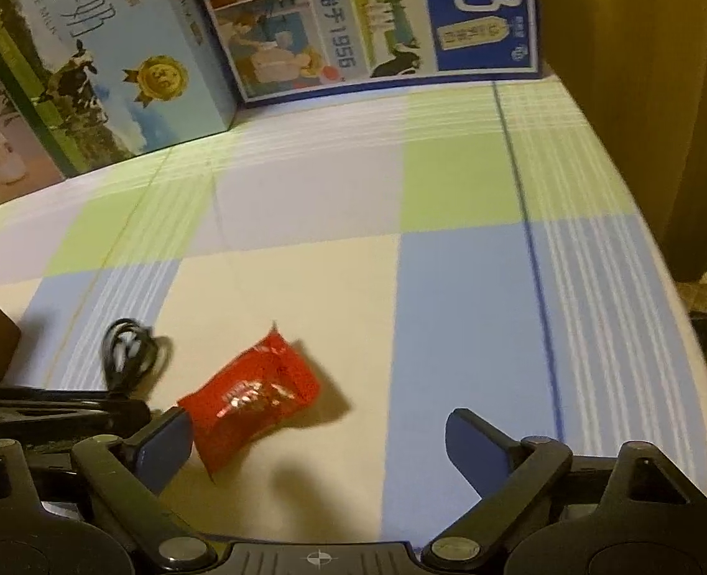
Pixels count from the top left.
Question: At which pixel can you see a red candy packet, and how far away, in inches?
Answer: (255, 396), 7.6 in

